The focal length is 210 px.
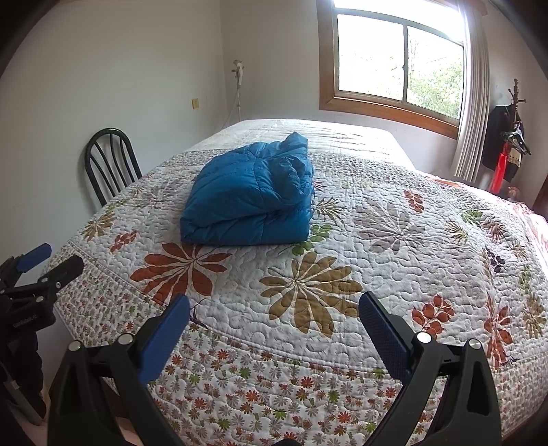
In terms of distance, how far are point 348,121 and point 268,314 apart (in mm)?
1980

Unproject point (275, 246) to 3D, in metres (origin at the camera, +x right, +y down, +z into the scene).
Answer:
(0.002, 0.020, 0.352)

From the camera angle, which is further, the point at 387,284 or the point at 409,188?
the point at 409,188

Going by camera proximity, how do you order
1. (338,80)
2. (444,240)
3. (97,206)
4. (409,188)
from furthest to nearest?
(338,80)
(97,206)
(409,188)
(444,240)

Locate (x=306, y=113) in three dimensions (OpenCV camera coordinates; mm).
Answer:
(312, -1154, 1765)

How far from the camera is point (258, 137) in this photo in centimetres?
89.5

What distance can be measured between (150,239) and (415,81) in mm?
2346

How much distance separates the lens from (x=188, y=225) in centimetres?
33.1

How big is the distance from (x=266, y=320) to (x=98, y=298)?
12.23 inches

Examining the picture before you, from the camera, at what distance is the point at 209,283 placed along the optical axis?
29.7 centimetres

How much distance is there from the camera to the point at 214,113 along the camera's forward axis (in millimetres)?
1759

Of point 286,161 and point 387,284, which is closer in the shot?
point 387,284

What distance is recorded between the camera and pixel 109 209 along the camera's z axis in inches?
20.61

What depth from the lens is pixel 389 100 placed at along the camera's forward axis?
58.75 inches

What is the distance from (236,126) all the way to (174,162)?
1.923 feet

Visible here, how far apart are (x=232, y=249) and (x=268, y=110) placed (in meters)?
1.92

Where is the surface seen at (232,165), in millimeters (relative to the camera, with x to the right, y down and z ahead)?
(-79, -128, 377)

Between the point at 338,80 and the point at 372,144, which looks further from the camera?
the point at 338,80

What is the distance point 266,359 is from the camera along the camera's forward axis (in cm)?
20.9

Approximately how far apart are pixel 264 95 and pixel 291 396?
2167 mm

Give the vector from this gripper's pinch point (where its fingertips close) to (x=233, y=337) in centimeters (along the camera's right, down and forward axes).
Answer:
(-5.1, 8.9, 10.2)

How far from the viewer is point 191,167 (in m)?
0.67

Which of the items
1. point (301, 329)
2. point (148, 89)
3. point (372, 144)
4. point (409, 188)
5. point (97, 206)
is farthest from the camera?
point (148, 89)

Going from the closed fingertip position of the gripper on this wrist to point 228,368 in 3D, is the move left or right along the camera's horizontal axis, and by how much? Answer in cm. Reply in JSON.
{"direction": "left", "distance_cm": 5.2}

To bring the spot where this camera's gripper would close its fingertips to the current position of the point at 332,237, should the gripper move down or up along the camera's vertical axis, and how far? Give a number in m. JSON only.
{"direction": "up", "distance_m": 0.030}

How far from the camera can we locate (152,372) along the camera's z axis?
6.2cm

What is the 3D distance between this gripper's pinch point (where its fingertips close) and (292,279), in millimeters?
171
